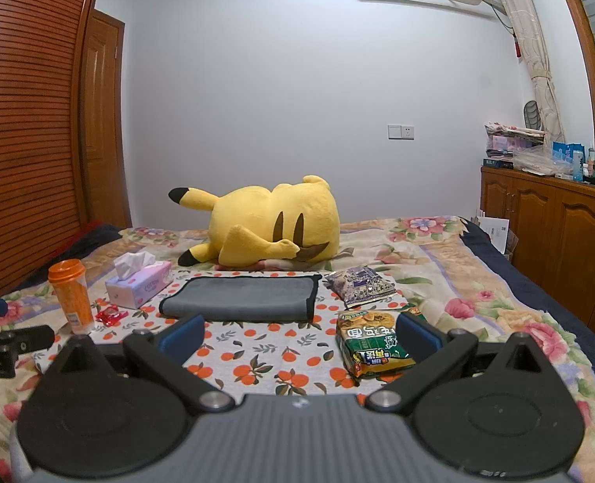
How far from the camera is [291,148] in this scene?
5.924ft

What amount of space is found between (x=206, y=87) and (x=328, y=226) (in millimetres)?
1556

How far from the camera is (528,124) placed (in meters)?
1.448

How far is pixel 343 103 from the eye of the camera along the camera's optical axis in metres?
1.689

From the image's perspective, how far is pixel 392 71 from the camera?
1.588m

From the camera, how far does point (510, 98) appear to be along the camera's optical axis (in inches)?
58.42

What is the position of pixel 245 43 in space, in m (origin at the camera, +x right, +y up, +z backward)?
(-0.357, 1.349, -1.617)

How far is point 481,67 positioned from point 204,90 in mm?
1960

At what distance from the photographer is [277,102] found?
5.667ft

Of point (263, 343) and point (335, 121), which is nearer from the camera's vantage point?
point (263, 343)

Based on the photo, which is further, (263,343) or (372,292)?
(372,292)

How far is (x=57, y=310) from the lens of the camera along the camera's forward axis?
0.527 metres

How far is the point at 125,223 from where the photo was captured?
1.951 meters

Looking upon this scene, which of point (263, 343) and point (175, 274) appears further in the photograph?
point (175, 274)

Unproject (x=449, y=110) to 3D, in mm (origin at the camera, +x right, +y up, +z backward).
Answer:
(1011, 878, -1606)

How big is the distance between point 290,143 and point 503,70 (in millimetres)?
1700

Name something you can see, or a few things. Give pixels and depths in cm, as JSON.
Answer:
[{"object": "crinkly green noodle packet", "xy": [373, 344], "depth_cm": 36.8}, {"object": "towel", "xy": [242, 299], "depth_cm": 56.4}]

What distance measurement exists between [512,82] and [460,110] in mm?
566
